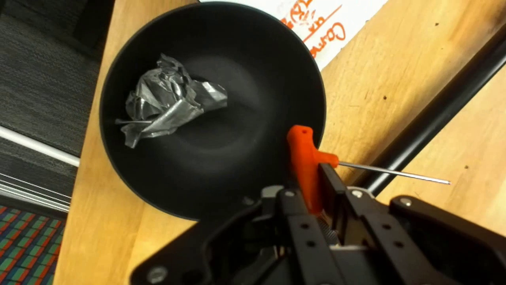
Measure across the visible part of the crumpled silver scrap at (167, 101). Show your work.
Physical size ~ 5.2 cm
Endpoints: (151, 69), (180, 126)
Size in pixels = sqrt((180 - 151)**2 + (126 - 69)**2) = 64 px
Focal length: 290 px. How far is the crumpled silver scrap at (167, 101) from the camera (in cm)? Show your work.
Depth = focal length * physical size / size in pixels = 290 * 5.2 / 64 = 23.6 cm
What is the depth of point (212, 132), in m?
0.285
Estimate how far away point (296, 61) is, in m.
0.237
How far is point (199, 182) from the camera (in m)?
0.274
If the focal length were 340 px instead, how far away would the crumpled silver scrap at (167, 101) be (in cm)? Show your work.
Depth = focal length * physical size / size in pixels = 340 * 5.2 / 64 = 27.6 cm
